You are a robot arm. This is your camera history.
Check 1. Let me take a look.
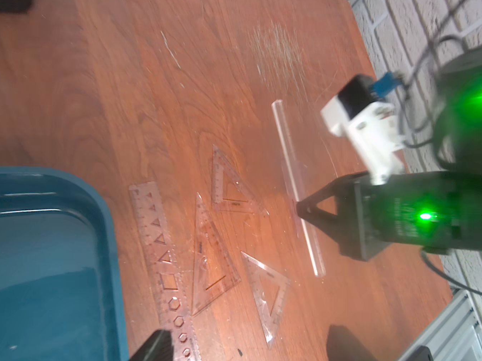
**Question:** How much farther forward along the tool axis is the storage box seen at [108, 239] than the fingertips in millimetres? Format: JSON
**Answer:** {"estimate_mm": 98}

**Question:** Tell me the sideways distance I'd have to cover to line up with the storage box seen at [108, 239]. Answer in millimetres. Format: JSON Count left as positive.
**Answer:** {"left_mm": 119}

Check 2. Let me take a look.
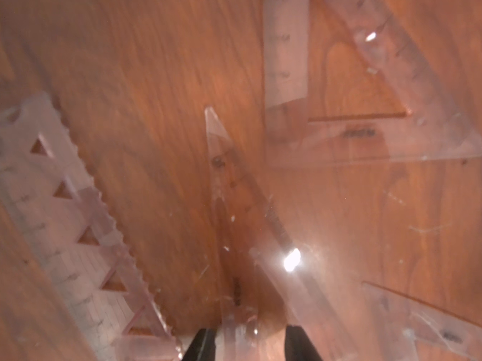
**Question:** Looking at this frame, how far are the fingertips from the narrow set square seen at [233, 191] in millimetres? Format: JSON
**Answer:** {"estimate_mm": 53}

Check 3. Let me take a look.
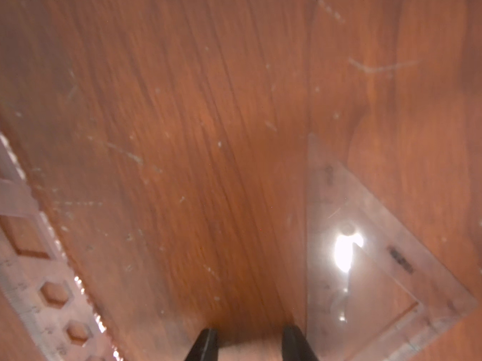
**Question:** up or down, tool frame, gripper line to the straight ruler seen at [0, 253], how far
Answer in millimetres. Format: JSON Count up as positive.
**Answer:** {"up_mm": 26}

